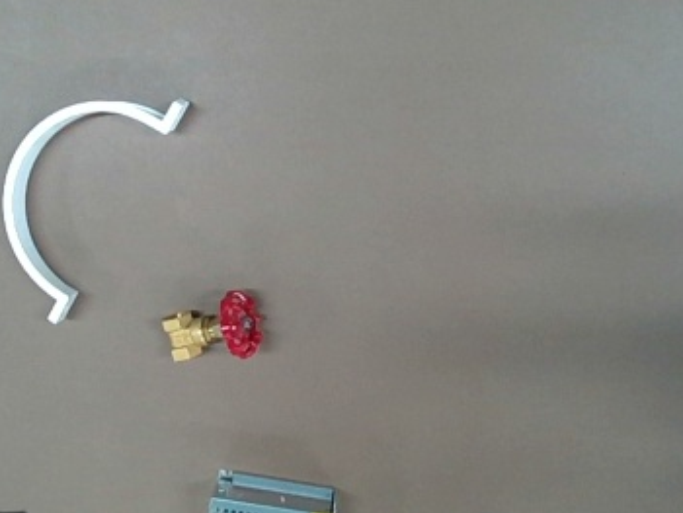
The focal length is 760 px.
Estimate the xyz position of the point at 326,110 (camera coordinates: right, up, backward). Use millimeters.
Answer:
(-12, 111, -576)

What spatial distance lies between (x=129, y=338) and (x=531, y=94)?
36.6 cm

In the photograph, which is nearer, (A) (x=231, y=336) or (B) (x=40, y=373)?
(A) (x=231, y=336)

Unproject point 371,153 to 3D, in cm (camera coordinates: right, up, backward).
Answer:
(2.2, 7.8, -58.1)

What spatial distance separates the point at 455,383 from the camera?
608mm

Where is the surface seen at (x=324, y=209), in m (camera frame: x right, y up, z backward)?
(-0.014, 0.036, -0.588)

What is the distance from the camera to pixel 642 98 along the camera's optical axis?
22.63 inches

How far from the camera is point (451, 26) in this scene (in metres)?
0.567

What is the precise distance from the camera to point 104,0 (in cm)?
56.4

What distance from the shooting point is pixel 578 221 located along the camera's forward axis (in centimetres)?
58.8

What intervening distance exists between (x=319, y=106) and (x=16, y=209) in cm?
24.7

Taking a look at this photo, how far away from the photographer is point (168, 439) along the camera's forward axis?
24.28 inches

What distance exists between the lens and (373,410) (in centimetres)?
61.2

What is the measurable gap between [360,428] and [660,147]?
31.7cm

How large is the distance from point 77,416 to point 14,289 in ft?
0.382

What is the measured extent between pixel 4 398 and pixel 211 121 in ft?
0.945

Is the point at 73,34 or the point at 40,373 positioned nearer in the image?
the point at 73,34

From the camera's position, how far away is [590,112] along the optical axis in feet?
1.891

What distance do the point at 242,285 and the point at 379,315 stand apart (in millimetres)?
110

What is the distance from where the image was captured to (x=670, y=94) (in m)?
0.574
